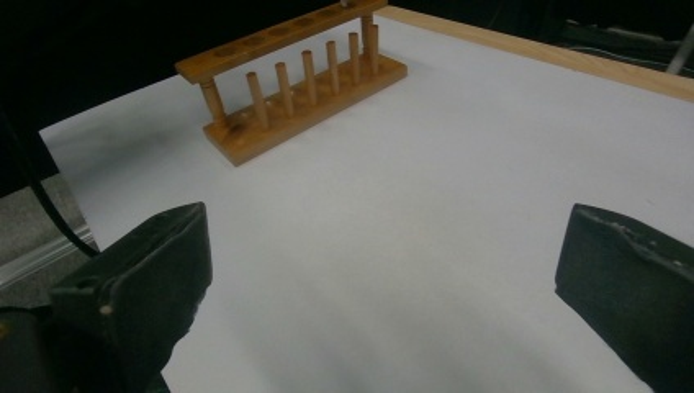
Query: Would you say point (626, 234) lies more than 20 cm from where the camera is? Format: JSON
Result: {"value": false}
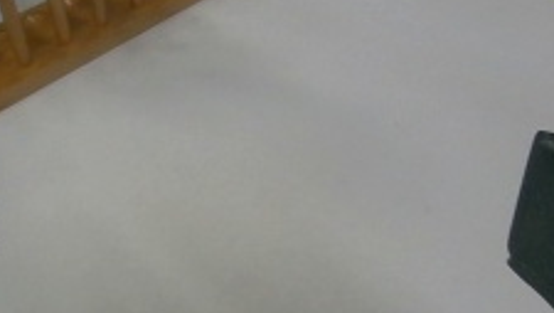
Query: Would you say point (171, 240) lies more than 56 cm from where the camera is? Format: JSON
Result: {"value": false}
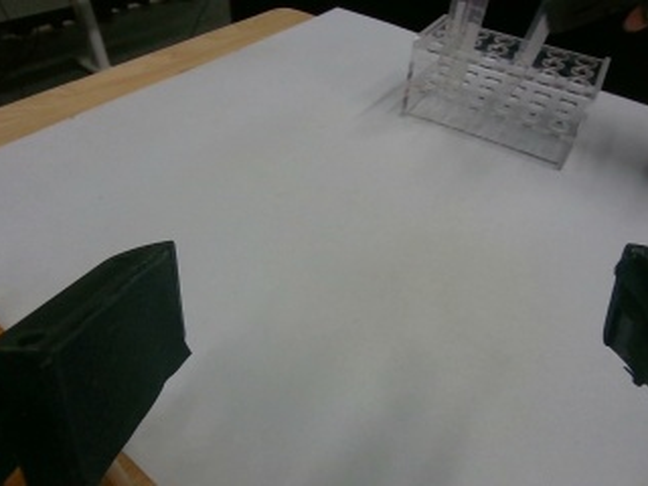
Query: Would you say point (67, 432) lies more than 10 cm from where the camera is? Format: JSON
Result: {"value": false}
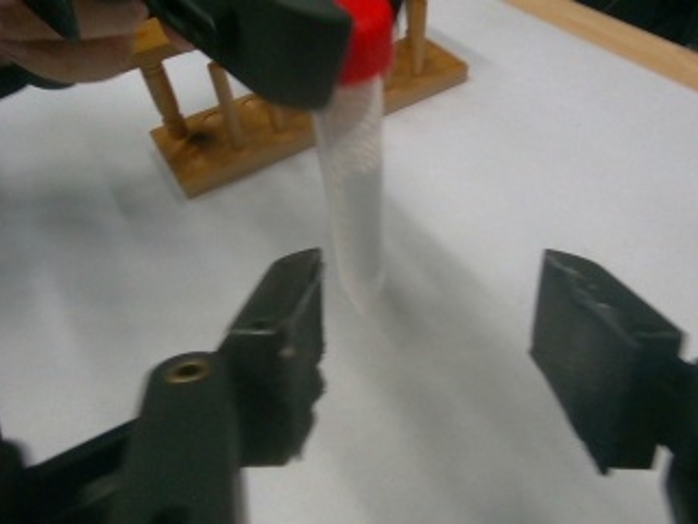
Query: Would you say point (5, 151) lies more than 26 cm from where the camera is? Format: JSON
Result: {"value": true}
